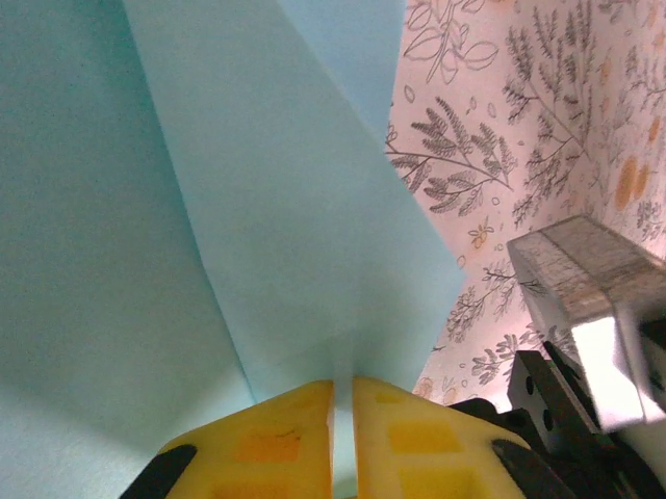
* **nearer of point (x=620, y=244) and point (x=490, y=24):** point (x=620, y=244)
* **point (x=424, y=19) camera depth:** 11 cm
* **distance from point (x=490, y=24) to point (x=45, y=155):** 14 cm
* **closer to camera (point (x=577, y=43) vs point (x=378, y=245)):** point (x=378, y=245)
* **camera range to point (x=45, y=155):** 7 cm
